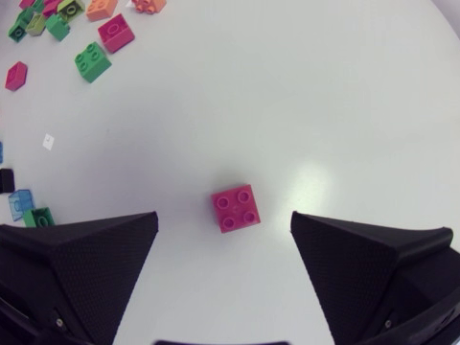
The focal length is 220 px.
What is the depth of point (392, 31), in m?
0.196
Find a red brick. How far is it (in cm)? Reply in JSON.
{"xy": [236, 208], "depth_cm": 16.3}
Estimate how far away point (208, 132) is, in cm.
18.6
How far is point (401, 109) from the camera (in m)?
0.188
